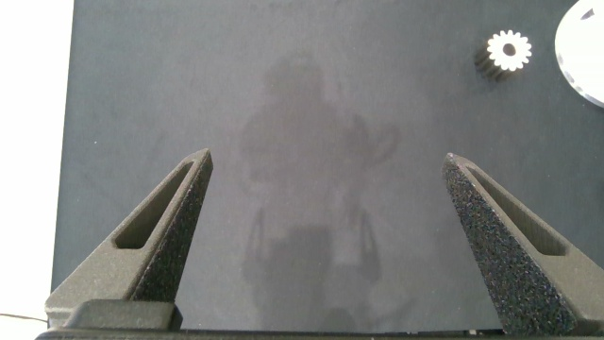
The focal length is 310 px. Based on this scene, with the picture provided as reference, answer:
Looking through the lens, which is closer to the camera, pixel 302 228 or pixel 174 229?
pixel 174 229

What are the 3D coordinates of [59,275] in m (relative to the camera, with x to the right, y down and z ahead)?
(-0.235, 0.103, 0.294)

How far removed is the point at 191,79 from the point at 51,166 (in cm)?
16.8

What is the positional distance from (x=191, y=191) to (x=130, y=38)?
313mm

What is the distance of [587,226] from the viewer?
11.75 inches

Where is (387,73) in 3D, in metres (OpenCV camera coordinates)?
(0.090, -0.102, 0.323)

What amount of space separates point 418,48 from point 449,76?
4.5 cm

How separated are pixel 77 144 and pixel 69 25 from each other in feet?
0.447

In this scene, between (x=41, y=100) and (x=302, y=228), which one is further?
(x=41, y=100)

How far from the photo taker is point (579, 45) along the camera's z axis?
12.61 inches

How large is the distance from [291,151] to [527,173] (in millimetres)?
240

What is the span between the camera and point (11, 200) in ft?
1.012

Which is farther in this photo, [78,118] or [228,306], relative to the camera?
[78,118]

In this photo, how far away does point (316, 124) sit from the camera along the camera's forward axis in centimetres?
31.5

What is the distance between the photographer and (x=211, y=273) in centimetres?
29.6

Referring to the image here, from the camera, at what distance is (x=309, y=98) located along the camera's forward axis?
1.048 ft

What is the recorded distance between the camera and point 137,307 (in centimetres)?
6.1

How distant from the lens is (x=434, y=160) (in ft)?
1.014

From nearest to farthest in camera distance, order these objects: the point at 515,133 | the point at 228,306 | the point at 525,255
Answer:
the point at 525,255 → the point at 228,306 → the point at 515,133

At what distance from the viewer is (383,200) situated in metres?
0.304

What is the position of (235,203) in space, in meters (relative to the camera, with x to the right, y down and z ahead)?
(-0.066, 0.034, 0.305)

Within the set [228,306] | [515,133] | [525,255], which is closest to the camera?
[525,255]

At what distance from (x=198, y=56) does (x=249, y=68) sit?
0.057m
